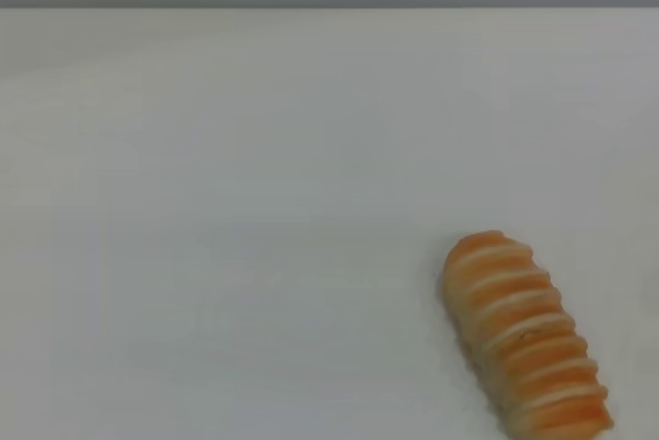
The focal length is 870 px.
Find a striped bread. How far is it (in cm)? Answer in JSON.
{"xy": [535, 369], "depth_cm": 49.5}
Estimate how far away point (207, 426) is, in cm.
51.3
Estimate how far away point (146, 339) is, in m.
0.539
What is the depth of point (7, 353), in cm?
53.2
